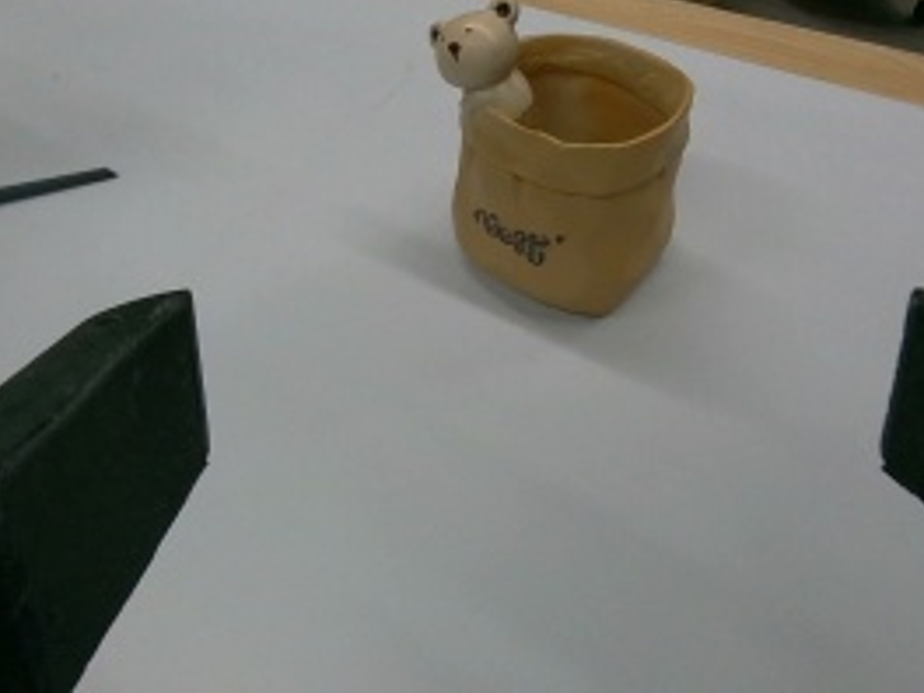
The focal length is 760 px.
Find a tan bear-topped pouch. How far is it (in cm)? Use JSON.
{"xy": [561, 208], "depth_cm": 25.0}
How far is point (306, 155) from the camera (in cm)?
36.9
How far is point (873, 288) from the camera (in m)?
0.29
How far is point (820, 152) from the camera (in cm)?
35.2
